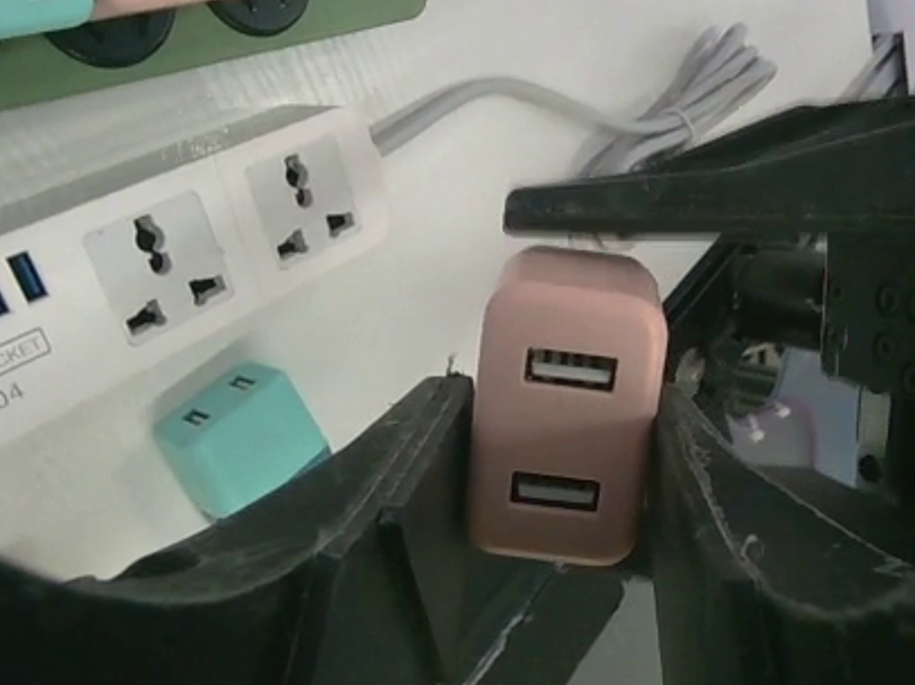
**Question:** If I widen the canvas only on the side opposite where the teal plug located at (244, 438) lies relative to the gripper, do I extend the right or left edge?
**Answer:** right

**Question:** In a y-up frame laid over the photo, is the y component of the offset vector from the white power strip located at (3, 318) toward the long green power strip located at (32, 70) negative or positive?
**Answer:** positive

**Question:** If something struck the long green power strip located at (32, 70) on its left as seen in the photo, would the long green power strip located at (32, 70) move toward the middle or the edge of the frame?
**Answer:** the middle

**Question:** Suppose the teal plug slid a tiny bit right within the picture. Would its on-screen distance from the long green power strip located at (32, 70) grow?
**Answer:** yes

**Question:** If you scatter-plot the objects' pixel coordinates on matplotlib's default y-up axes without inverting them, which of the white power strip located at (3, 318) or the teal plug is plotted higher?
**Answer:** the teal plug

**Question:** Should the operator aim the camera further right or left to push the white power strip located at (3, 318) out of the frame sooner?
**Answer:** right

